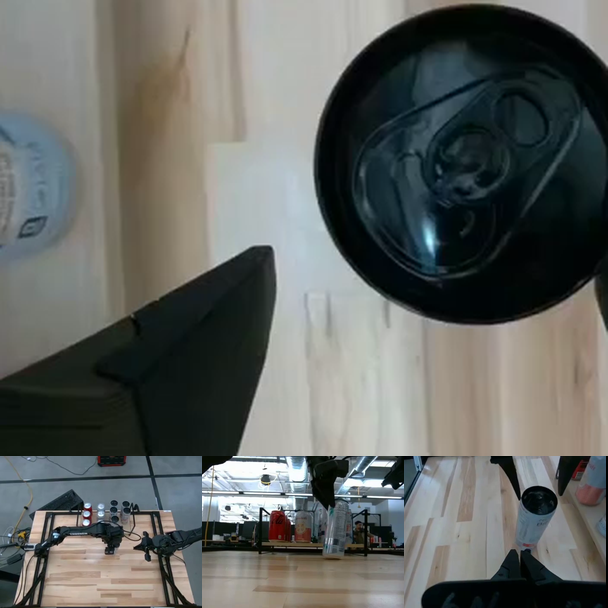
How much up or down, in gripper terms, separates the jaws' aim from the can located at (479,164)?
It's 2.4 cm up.
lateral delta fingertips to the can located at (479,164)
Probably 0.6 cm to the right.
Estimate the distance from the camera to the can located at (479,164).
The can located at (479,164) sits about 9.5 cm away.
